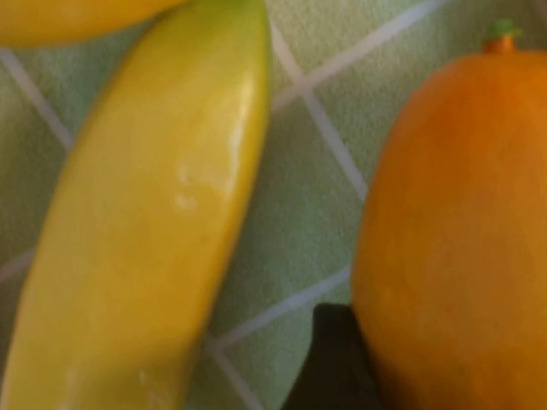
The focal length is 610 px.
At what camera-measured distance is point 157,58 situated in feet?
0.323

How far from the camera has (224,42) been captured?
3.86 inches

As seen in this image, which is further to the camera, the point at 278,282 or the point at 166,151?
the point at 278,282

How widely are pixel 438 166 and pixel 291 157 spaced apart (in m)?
0.045

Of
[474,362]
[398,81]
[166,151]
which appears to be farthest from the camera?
[398,81]

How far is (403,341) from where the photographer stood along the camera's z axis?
0.085m

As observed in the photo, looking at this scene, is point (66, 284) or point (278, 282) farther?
point (278, 282)

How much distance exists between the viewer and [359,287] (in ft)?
0.313

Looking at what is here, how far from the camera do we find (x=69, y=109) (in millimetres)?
124

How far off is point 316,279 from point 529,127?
6.3cm

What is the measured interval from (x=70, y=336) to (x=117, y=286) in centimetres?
1.2

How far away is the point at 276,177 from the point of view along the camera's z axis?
127 mm

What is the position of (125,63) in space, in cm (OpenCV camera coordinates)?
(-2.4, -2.3, 10.2)

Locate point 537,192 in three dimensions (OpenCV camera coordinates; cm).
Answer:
(3.3, -0.2, 7.7)

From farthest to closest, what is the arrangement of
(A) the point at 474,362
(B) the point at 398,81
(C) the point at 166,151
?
(B) the point at 398,81 > (C) the point at 166,151 > (A) the point at 474,362

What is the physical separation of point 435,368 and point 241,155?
45 mm

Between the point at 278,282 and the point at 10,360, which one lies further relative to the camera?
the point at 278,282

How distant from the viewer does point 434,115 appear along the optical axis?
8.9 centimetres

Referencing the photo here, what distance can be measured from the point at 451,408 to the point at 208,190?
5.0 centimetres

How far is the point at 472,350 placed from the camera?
3.05 inches

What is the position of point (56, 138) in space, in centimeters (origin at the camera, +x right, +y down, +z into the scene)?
(-4.4, -1.3, 12.6)

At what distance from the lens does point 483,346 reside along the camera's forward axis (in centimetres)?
7.7

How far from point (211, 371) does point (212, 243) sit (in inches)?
1.86
